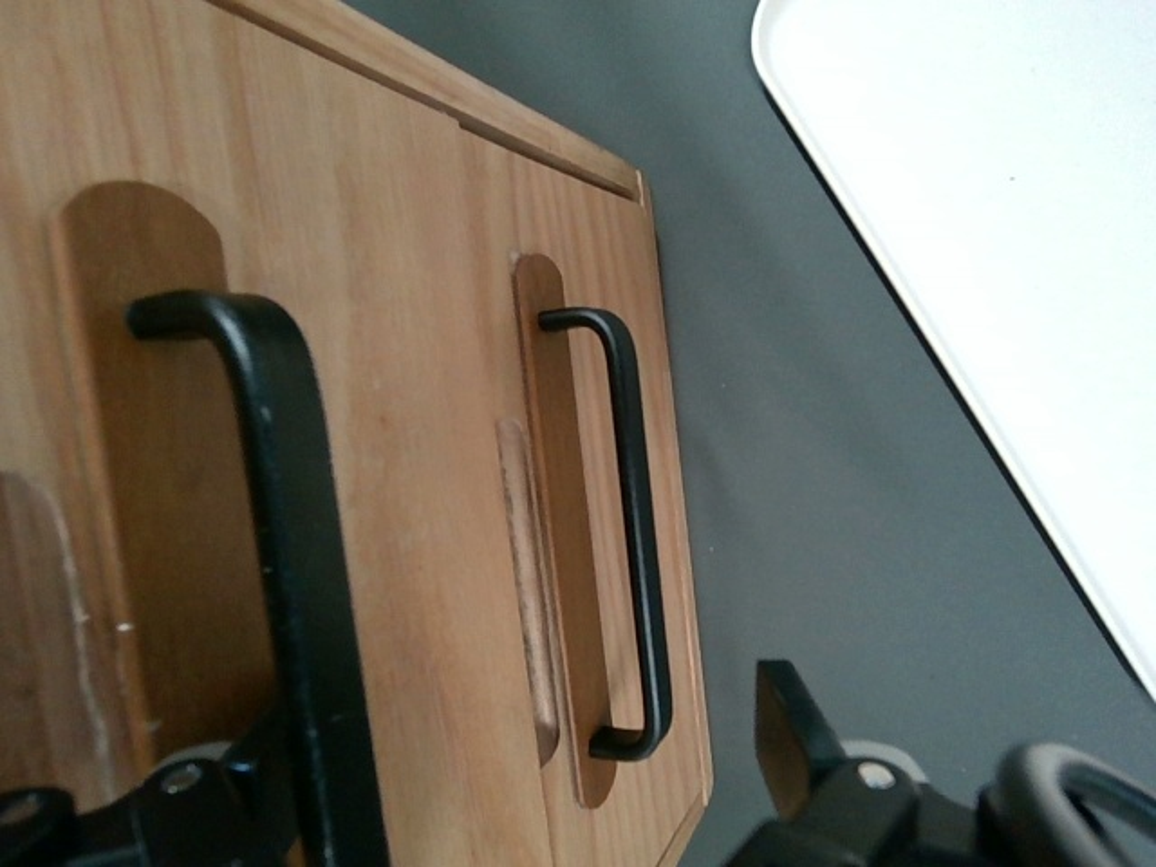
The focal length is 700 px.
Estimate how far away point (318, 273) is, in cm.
16.3
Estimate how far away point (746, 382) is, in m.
0.357
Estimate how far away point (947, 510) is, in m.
0.321
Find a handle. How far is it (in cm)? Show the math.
Position in the image: (259, 342)
Opposite edges: (202, 292), (384, 829)
Apparent span = sqrt((384 - 202)**2 + (829 - 292)**2) = 567 px
Physical span ~ 9.8 cm
Depth = focal length * physical span / apparent span = 700 * 9.8 / 567 = 12.1 cm
